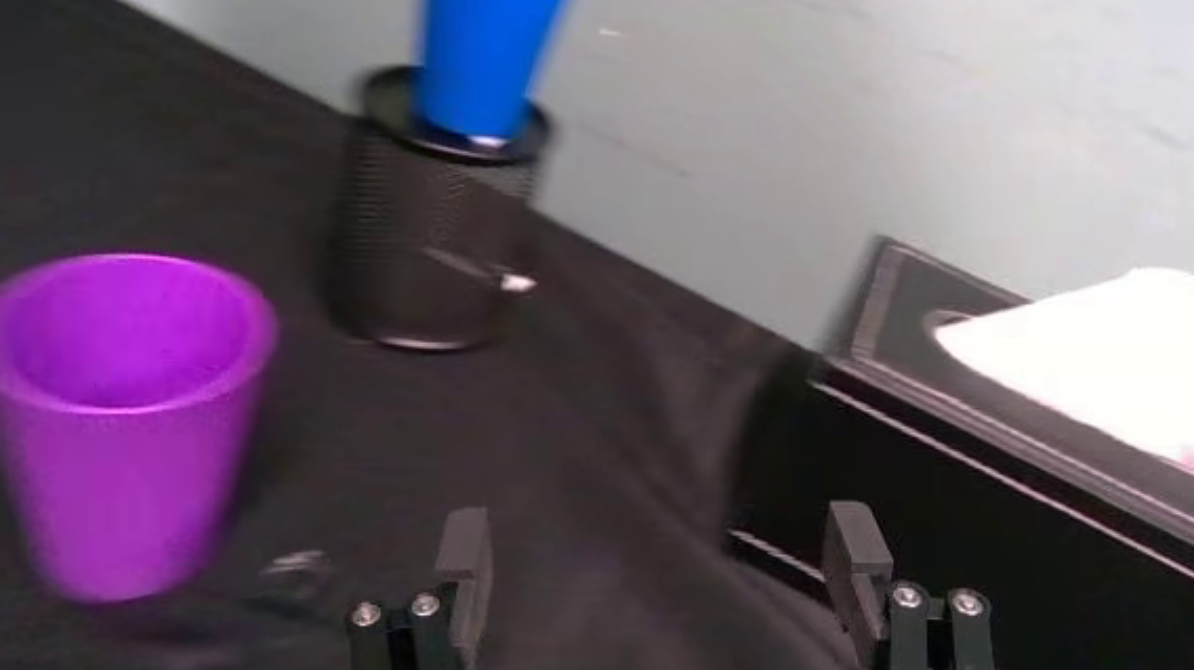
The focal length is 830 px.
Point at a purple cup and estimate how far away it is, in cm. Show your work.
Pixel: (116, 364)
Edges: (93, 257), (197, 568)
Size in the image = √((197 − 93)² + (568 − 257)²) = 328 px
True size ≈ 9.3 cm
Depth = focal length × true size ÷ size in the image = 830 × 9.3 ÷ 328 = 23.5 cm
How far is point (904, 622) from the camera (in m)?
0.13
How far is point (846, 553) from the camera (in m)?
0.15
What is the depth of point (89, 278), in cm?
22.4
